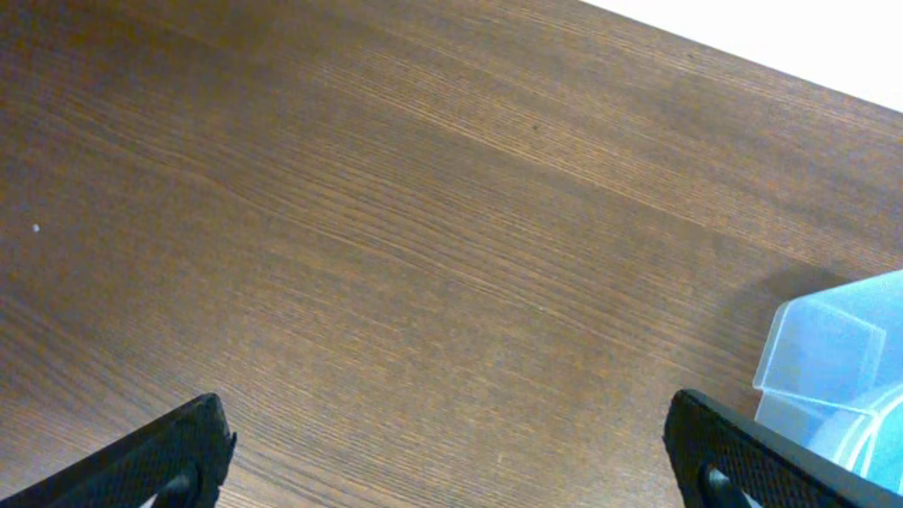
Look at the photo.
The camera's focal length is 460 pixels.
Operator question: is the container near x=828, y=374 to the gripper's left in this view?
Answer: Nope
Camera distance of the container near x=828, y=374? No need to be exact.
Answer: 306 millimeters
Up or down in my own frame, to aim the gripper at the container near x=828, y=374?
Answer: Down
